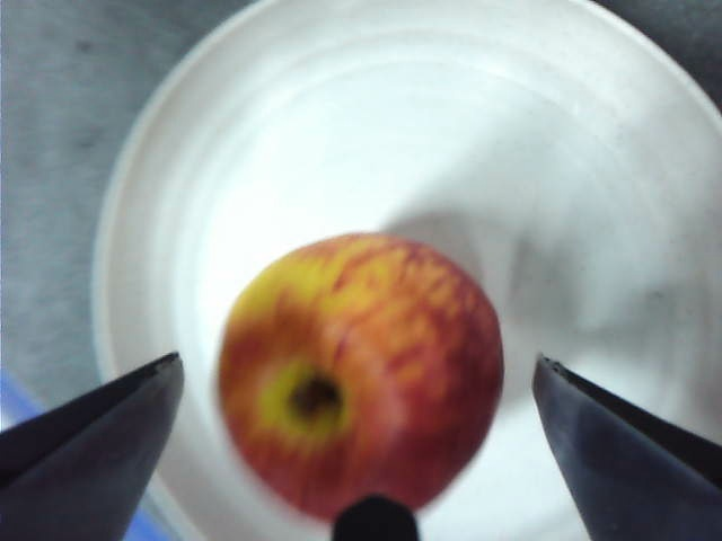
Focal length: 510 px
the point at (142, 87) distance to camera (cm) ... 19.8
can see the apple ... Yes.
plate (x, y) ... (340, 135)
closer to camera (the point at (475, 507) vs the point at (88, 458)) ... point at (88, 458)
